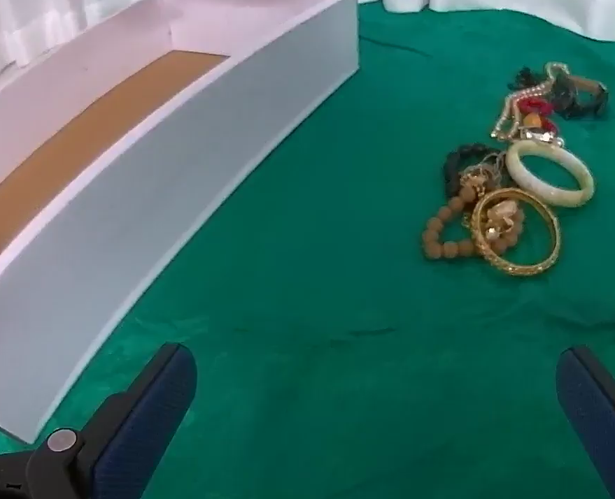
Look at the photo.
Question: what depth is pixel <37, 330> at
Answer in cm.
Answer: 20.2 cm.

Question: Pixel <267, 295> — depth, in cm?
Answer: 25.8 cm.

Question: whether pixel <399, 348> is farther from the viewer than pixel <562, 120>
Return a boolean.
Answer: False

Question: how much farther is pixel <51, 221> compared to pixel <589, 474>
Answer in cm.
Answer: 3.8 cm.

Question: What's the z-distance of pixel <420, 361> from the camera, in cm?
Answer: 21.5 cm.

